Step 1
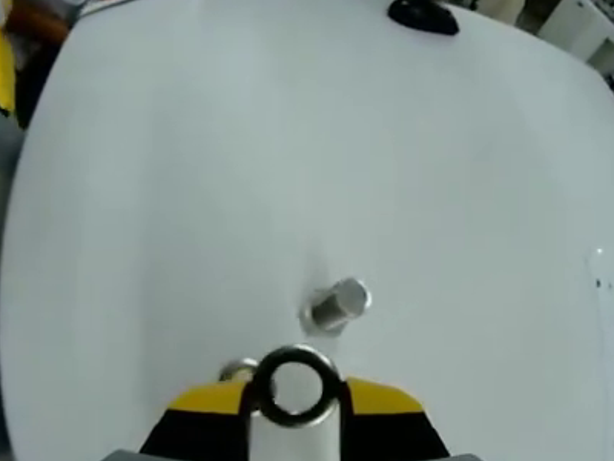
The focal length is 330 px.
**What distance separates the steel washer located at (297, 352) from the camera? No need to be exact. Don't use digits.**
one hundred twenty-three millimetres

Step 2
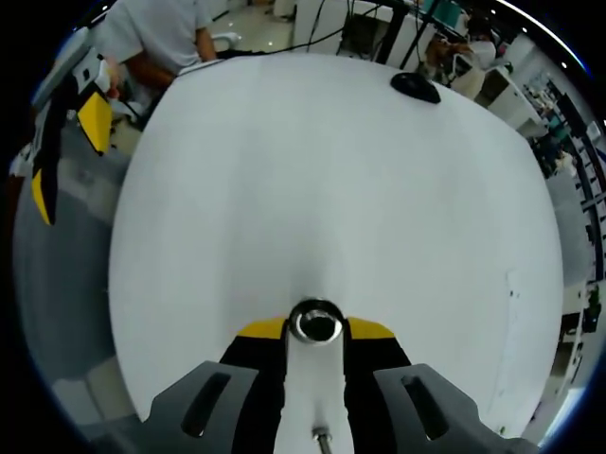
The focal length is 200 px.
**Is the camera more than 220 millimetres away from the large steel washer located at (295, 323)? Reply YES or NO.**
NO

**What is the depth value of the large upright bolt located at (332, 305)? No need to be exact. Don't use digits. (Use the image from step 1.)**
one hundred forty-five millimetres

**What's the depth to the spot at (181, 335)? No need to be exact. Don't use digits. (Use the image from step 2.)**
one hundred forty-seven millimetres

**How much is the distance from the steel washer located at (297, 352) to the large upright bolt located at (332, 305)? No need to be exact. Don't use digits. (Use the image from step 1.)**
thirty millimetres

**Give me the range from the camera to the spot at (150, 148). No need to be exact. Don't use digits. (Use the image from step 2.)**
one hundred ninety-five millimetres

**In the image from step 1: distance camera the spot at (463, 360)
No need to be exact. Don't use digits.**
two hundred five millimetres

